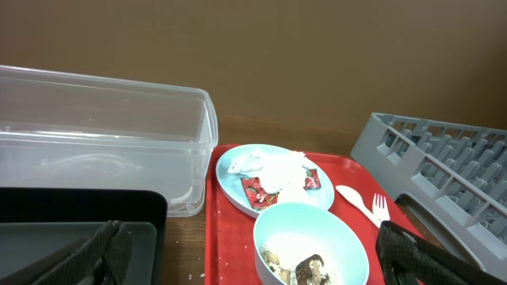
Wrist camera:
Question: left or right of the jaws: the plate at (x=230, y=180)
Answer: Left

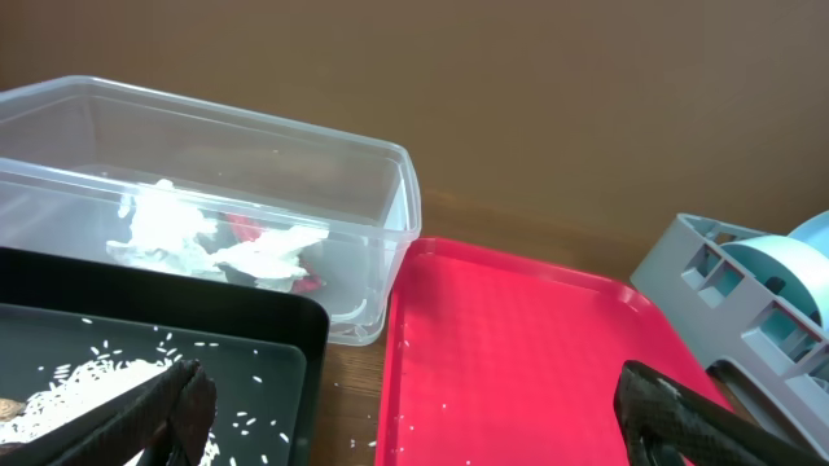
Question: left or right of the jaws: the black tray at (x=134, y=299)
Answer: Left

